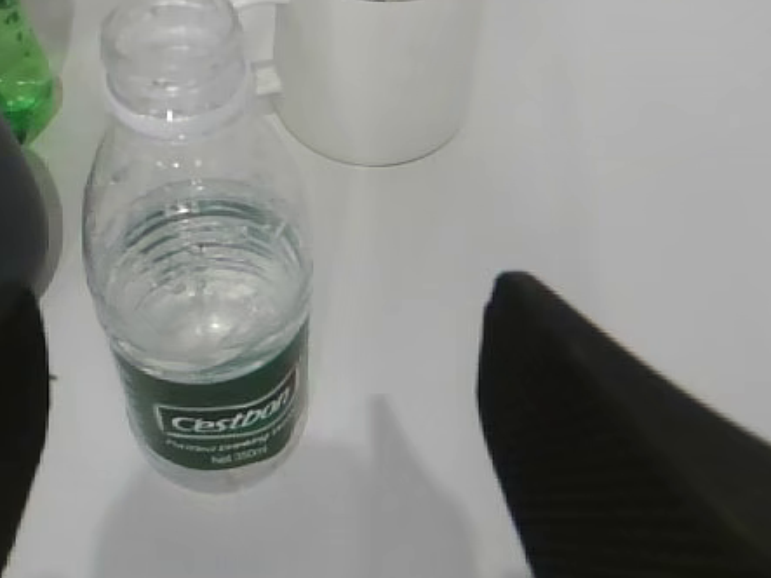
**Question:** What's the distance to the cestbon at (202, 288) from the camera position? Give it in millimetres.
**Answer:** Approximately 189 mm

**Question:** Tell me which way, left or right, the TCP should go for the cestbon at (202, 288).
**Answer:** Left

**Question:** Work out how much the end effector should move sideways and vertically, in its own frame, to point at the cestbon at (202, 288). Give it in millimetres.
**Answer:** Left by 13 mm / down by 29 mm

